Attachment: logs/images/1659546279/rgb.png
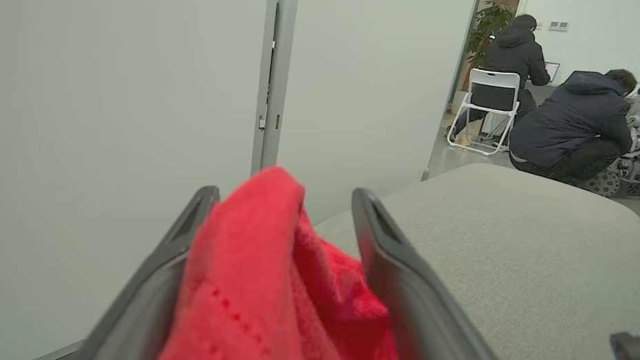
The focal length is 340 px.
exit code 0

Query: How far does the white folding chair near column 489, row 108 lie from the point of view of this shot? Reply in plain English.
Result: The distance between the camera and the white folding chair near column 489, row 108 comes out to 317.7 centimetres.
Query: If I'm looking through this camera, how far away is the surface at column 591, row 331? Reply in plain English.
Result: The estimated depth of the surface at column 591, row 331 from the camera is 45.3 centimetres.
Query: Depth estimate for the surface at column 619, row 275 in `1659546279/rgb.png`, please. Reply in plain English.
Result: Along the camera's viewing axis, the surface at column 619, row 275 in `1659546279/rgb.png` is 60.8 centimetres out.
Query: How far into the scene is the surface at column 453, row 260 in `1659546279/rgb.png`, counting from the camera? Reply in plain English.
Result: From where the picture was taken, the surface at column 453, row 260 in `1659546279/rgb.png` is about 55.2 centimetres away.
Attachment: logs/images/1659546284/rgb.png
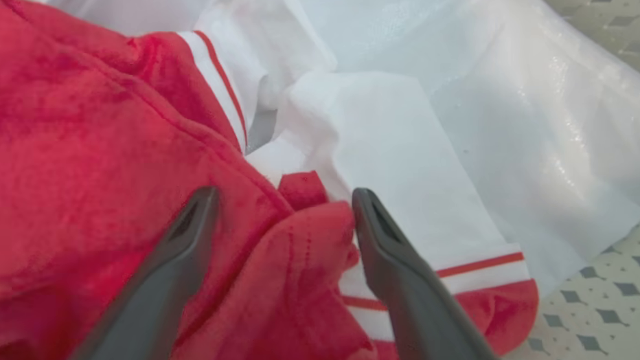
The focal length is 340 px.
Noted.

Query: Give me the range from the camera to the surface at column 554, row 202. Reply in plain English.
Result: The image puts the surface at column 554, row 202 at a depth of 15.2 centimetres.
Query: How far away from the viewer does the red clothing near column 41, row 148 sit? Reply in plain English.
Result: The red clothing near column 41, row 148 lies at roughly 7.2 centimetres from the camera.
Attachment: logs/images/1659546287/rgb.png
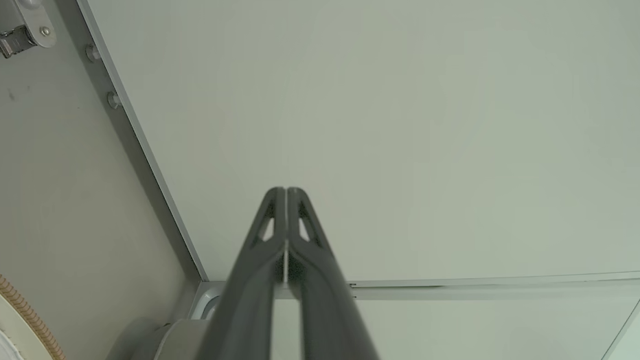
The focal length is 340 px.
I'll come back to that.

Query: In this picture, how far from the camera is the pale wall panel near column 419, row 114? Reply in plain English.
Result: The camera is separated from the pale wall panel near column 419, row 114 by 63.0 centimetres.
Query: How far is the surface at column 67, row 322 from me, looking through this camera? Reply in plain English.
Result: The camera depth at the surface at column 67, row 322 is 51.5 centimetres.
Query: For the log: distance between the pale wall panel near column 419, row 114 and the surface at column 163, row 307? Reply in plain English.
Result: As the crow flies, the pale wall panel near column 419, row 114 to the surface at column 163, row 307 is 75.0 centimetres.
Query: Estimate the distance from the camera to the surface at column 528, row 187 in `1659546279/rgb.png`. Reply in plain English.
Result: The surface at column 528, row 187 in `1659546279/rgb.png` lies at roughly 100.9 centimetres from the camera.
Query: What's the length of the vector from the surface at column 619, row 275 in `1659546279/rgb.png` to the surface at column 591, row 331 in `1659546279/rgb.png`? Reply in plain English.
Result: The actual distance between the surface at column 619, row 275 in `1659546279/rgb.png` and the surface at column 591, row 331 in `1659546279/rgb.png` is close to 22.6 centimetres.
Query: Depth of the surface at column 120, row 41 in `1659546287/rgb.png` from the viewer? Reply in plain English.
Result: The image puts the surface at column 120, row 41 in `1659546287/rgb.png` at a depth of 56.3 centimetres.
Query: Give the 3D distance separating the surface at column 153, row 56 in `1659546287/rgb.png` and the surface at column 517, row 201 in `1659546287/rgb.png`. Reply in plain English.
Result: The distance separating the surface at column 153, row 56 in `1659546287/rgb.png` and the surface at column 517, row 201 in `1659546287/rgb.png` is roughly 76.6 centimetres.
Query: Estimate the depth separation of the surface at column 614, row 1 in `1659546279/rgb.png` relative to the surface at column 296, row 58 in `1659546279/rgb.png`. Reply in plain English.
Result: The depth gap between the surface at column 296, row 58 in `1659546279/rgb.png` and the farther surface at column 614, row 1 in `1659546279/rgb.png` is 230.7 centimetres.
